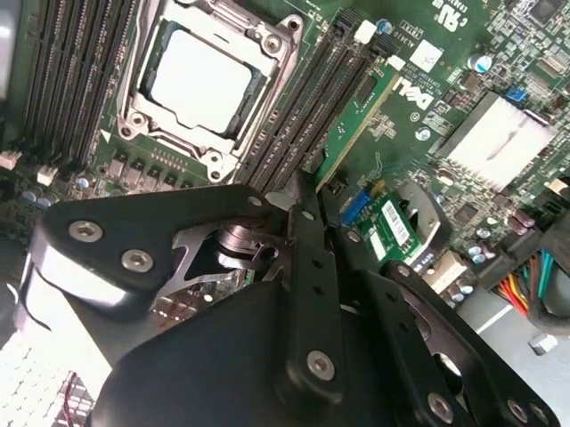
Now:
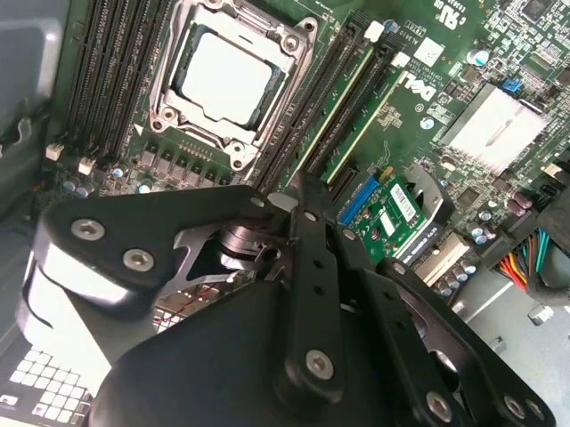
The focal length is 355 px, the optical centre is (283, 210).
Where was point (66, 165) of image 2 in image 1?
[25, 174]
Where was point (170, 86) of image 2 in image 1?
[138, 89]
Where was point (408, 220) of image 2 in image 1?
[401, 243]
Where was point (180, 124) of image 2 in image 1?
[151, 131]
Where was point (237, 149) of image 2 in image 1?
[214, 159]
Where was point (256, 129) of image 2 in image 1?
[235, 137]
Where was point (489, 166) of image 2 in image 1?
[490, 182]
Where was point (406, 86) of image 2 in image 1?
[401, 93]
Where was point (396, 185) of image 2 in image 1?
[388, 202]
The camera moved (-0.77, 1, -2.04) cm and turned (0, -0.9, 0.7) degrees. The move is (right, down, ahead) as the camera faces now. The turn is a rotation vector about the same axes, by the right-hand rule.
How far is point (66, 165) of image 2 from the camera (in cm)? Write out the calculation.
Same point in image 1: (25, 174)
Lens distortion: small
With the camera's turn undone = (25, 174) rotated by (0, 0.9, -0.7) degrees = (33, 177)
Shift in x = 33 − 66 = -33 px
Pixels from centre = 33 − 283 = -250 px
Depth = (focal length × move right − pixels from centre × move ahead) / shift = (355 × (-0.77) − (-250) × (-2.04)) / (-33) = (-273.35 − 510) / (-33) = -783.35 / (-33) = 23.7 cm
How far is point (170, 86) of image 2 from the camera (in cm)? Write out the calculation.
Same point in image 1: (138, 89)
Lens distortion: small
With the camera's turn undone = (138, 89) rotated by (0, 0.9, -0.7) degrees = (143, 91)
Shift in x = 143 − 170 = -27 px
Pixels from centre = 143 − 283 = -140 px
Depth = (focal length × move right − pixels from centre × move ahead) / shift = (355 × (-0.77) − (-140) × (-2.04)) / (-27) = (-273.35 − 285.6) / (-27) = -558.95 / (-27) = 20.7 cm
